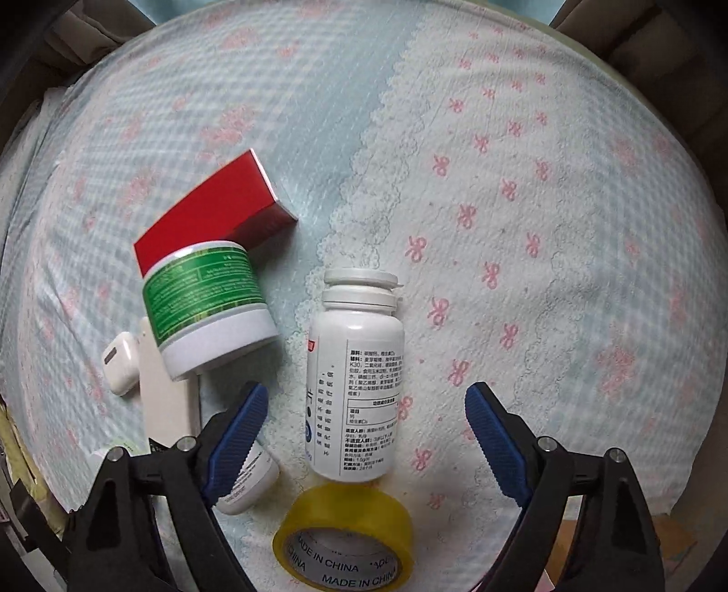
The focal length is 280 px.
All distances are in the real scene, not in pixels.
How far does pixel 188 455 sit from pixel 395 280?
118 mm

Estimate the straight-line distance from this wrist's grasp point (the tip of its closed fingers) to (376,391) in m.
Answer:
0.005

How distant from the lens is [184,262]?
111 millimetres

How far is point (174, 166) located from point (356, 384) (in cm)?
22.6

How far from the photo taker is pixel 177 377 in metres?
0.111

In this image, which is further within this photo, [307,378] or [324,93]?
[324,93]

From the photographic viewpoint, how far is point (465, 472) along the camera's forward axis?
0.512 feet

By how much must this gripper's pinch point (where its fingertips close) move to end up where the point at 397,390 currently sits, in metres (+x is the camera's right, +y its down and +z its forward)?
(0.015, 0.003, 0.006)

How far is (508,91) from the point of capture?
0.155m

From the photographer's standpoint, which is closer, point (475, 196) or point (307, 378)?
point (307, 378)

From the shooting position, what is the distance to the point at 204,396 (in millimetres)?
172

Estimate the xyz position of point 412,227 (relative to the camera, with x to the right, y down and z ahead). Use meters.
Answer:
(0.028, -0.050, 0.161)

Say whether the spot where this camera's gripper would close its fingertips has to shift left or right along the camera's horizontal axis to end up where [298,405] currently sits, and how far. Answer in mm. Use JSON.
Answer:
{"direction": "left", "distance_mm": 43}

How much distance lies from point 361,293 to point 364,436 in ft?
0.224

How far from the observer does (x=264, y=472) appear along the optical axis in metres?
0.141

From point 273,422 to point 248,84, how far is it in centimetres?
27.7

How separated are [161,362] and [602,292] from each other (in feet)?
1.057

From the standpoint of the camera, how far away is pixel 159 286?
0.108 m

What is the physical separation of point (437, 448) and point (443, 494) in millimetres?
39

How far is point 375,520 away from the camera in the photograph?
132mm

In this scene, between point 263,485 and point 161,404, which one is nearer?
point 263,485

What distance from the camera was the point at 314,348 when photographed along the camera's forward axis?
0.430 feet

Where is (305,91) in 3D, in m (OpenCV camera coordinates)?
(-0.047, -0.174, 0.167)

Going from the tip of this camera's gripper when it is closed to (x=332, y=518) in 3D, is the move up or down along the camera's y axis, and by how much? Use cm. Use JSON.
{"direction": "down", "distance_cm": 8.3}

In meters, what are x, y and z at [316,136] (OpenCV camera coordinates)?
(-0.034, -0.123, 0.166)
